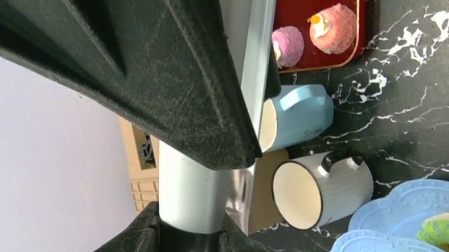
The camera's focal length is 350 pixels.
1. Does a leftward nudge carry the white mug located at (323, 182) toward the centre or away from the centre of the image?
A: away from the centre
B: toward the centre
B
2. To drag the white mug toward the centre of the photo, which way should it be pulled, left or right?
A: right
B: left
B
